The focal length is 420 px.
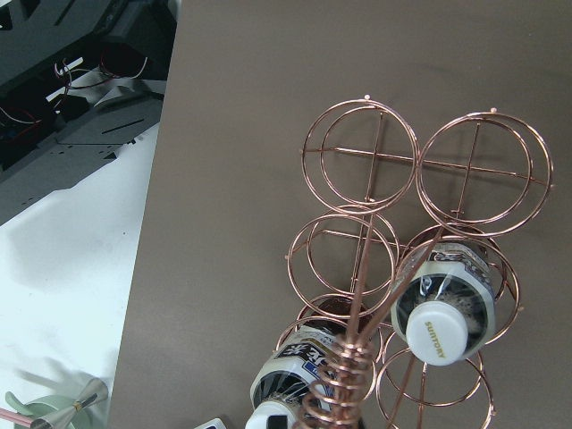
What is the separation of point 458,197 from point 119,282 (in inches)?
19.55

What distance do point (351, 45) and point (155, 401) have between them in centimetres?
48.9

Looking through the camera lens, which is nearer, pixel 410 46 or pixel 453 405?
pixel 410 46

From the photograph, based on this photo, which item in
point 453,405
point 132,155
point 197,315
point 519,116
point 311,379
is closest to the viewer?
point 311,379

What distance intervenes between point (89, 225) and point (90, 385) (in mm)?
247

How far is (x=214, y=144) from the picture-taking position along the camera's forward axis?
464 mm

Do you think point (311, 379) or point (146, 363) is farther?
point (146, 363)

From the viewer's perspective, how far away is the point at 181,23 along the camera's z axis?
45.2 centimetres

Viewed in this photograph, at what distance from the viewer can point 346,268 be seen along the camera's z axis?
0.448 meters

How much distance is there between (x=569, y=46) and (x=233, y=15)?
321 mm

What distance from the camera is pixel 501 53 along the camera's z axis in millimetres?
380

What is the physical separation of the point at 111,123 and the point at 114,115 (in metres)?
0.022

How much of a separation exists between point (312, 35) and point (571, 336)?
391 mm

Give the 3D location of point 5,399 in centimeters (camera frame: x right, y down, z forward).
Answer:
(-44.9, 29.3, 65.9)

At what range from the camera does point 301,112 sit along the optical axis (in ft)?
1.426

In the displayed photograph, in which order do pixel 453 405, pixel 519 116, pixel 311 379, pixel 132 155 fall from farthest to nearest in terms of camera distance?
pixel 132 155 → pixel 453 405 → pixel 519 116 → pixel 311 379

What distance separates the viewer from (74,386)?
2.196 ft

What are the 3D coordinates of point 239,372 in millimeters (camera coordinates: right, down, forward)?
(-56, 187, 500)

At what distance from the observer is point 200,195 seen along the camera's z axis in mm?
478

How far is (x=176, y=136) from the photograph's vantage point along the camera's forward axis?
0.474 meters

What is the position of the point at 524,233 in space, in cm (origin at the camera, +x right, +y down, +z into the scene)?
(22.8, 1.6, 39.9)

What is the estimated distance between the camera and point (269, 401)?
0.278 metres
